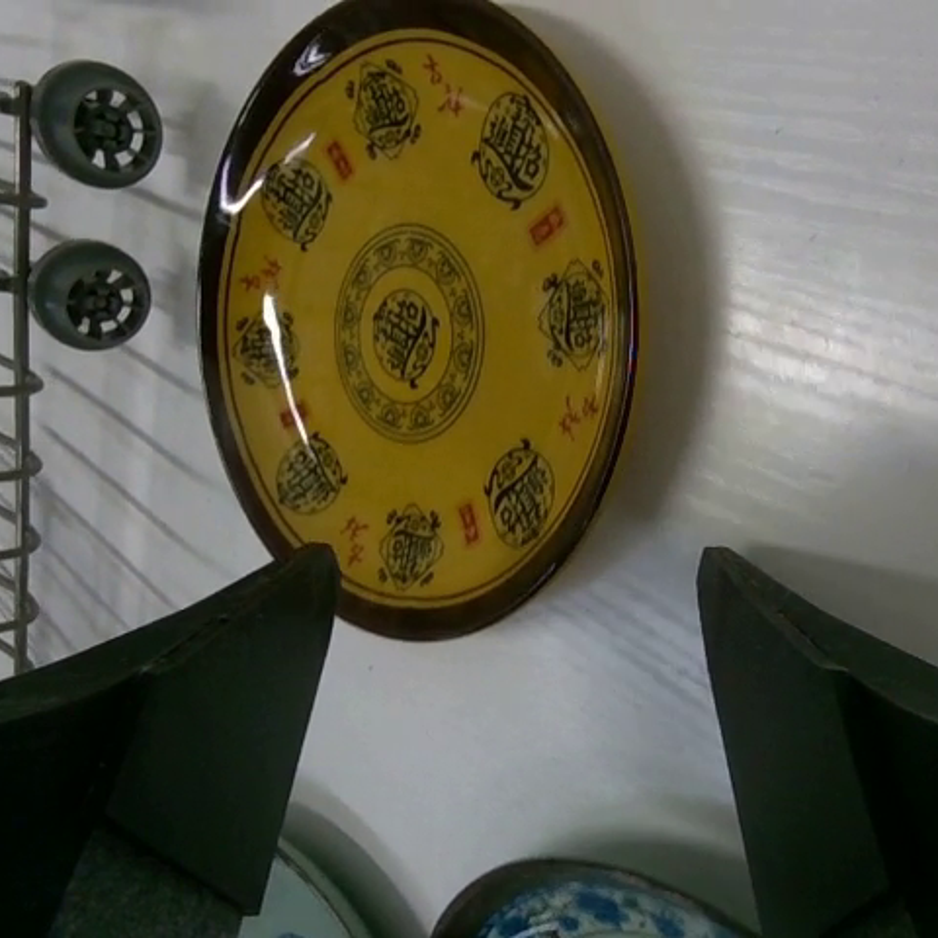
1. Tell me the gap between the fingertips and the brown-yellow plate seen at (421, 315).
0.073 m
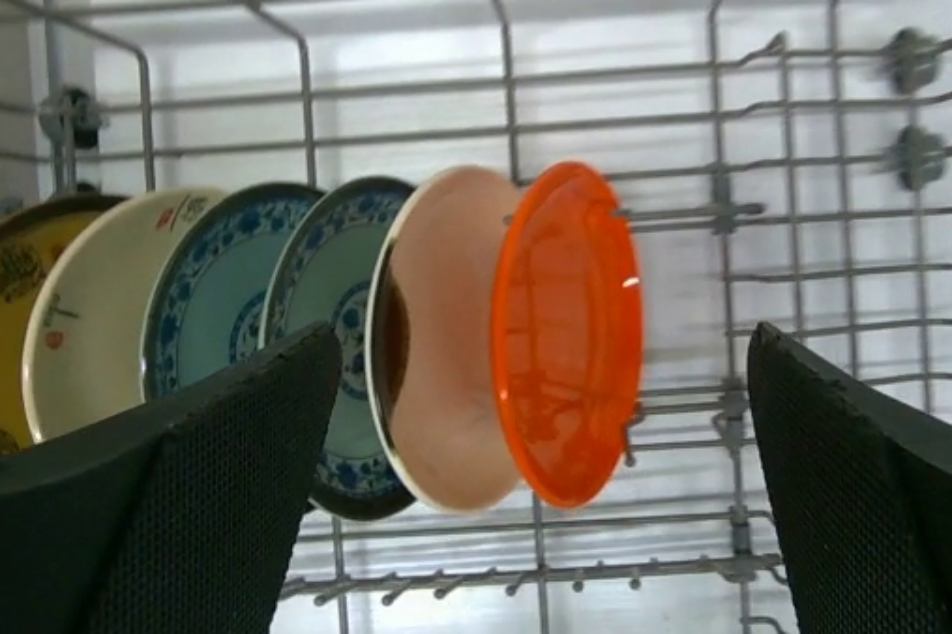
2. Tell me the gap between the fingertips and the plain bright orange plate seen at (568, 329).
0.197 m
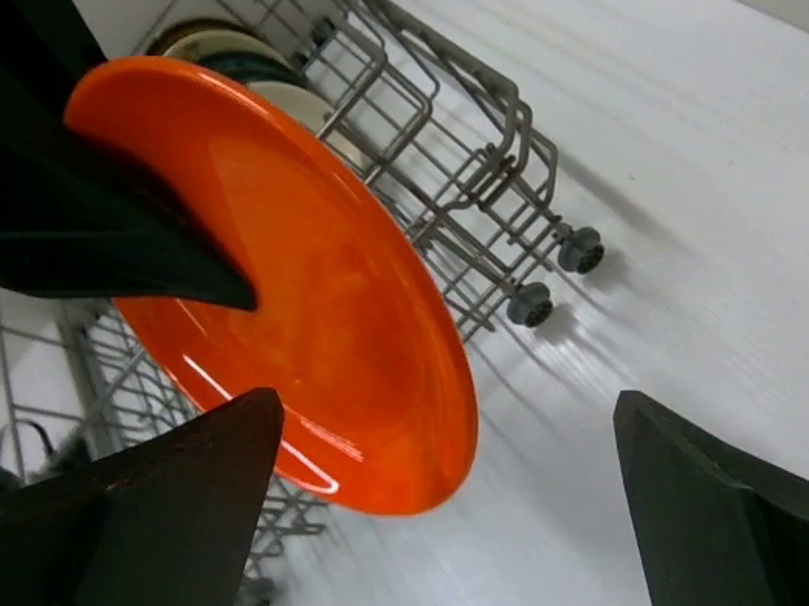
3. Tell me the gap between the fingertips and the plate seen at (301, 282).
0.060 m
